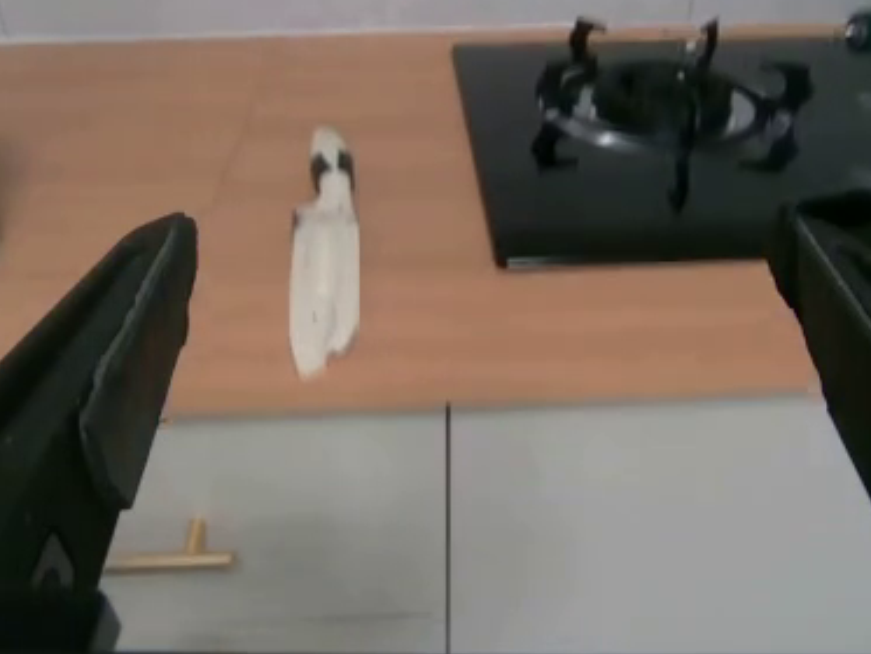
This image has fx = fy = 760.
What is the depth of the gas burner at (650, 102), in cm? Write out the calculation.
Physical span ≈ 21.6 cm
Opposite edges: (544, 69), (794, 147)
Apparent span = √((794 − 544)² + (147 − 69)²) = 262 px
Depth = focal length × physical span / apparent span = 760 × 21.6 / 262 = 62.7 cm
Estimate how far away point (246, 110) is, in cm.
67.0
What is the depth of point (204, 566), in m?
0.461
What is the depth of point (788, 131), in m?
0.611
